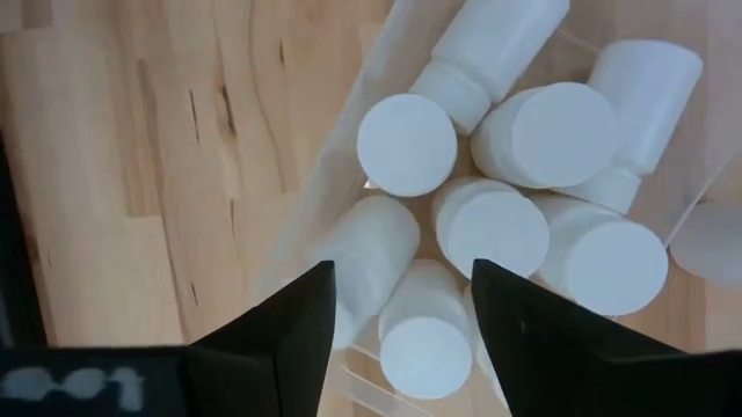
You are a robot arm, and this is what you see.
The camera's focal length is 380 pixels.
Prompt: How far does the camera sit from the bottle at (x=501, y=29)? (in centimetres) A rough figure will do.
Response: The camera is 16cm from the bottle at (x=501, y=29).

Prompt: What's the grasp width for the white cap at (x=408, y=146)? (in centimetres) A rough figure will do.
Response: 4cm, roughly.

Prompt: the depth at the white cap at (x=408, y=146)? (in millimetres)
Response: Estimated at 135mm.

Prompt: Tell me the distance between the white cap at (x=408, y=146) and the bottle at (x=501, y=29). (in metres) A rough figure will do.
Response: ~0.07m

